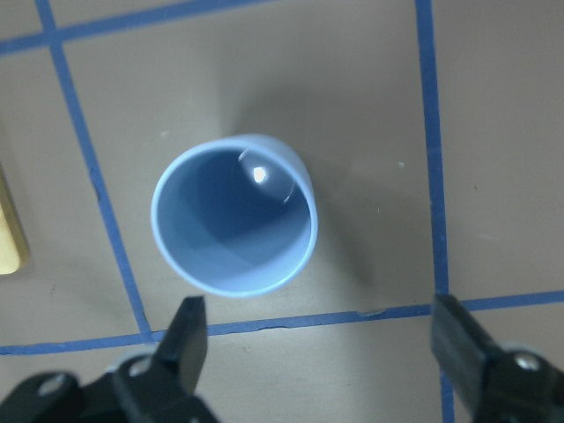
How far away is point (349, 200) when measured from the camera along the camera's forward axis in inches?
11.54

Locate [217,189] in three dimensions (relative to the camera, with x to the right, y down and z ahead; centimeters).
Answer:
(-4.8, -1.4, 27.5)

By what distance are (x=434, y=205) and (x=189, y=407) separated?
0.245 m

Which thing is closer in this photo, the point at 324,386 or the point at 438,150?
the point at 438,150

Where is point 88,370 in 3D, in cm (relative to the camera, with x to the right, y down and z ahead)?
(-17.5, 14.1, 36.0)

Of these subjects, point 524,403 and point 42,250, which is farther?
point 42,250

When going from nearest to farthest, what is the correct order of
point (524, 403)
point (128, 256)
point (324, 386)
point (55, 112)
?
point (524, 403), point (55, 112), point (128, 256), point (324, 386)

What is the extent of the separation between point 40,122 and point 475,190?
310 mm

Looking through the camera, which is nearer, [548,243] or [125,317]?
[548,243]

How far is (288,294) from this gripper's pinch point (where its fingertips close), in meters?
0.164

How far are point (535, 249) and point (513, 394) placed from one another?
0.241 meters

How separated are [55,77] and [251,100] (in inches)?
5.42

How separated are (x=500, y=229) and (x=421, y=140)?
8.7 cm

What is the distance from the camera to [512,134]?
27.0cm

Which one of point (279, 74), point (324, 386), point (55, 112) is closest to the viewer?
point (279, 74)

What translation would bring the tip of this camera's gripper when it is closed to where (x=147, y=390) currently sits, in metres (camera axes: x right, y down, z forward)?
(-0.043, 0.001, -0.068)

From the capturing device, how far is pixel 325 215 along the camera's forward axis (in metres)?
0.298

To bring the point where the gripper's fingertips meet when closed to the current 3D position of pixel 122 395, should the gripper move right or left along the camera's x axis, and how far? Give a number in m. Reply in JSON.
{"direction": "left", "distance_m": 0.048}

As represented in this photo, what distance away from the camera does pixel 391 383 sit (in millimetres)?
337

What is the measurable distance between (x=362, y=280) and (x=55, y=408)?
0.805 ft

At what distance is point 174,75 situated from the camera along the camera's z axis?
0.909 ft

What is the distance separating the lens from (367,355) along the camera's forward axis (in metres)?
0.331

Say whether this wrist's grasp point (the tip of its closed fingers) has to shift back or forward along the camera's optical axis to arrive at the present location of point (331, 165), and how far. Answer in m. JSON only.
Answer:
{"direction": "forward", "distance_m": 0.127}

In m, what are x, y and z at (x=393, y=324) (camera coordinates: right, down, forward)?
(0.081, 0.089, 0.320)

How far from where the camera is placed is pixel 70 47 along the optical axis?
27.7cm

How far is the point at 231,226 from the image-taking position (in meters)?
0.266

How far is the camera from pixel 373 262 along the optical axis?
12.04 inches
